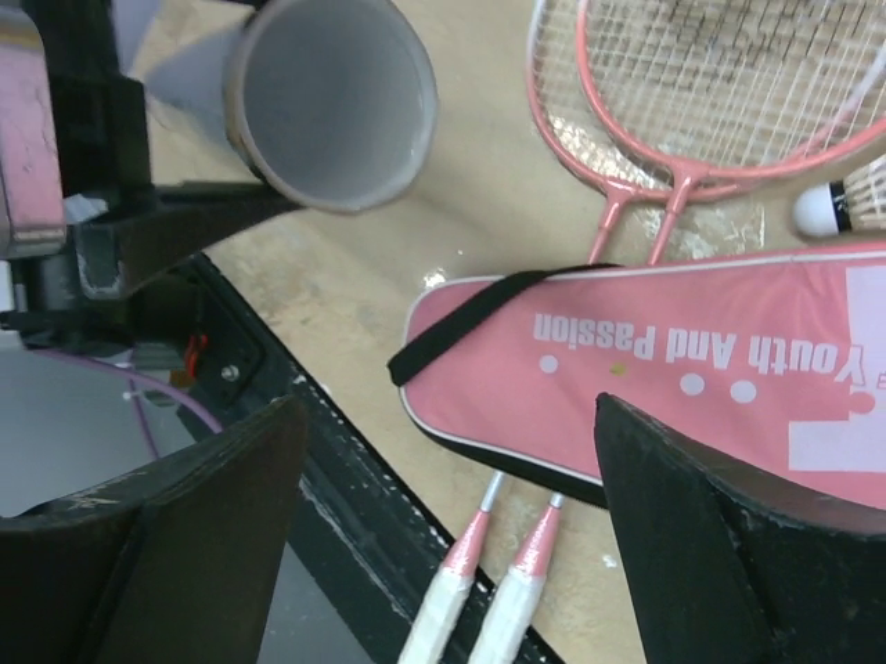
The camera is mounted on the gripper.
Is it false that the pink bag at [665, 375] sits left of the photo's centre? yes
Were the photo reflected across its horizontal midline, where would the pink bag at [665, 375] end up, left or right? right
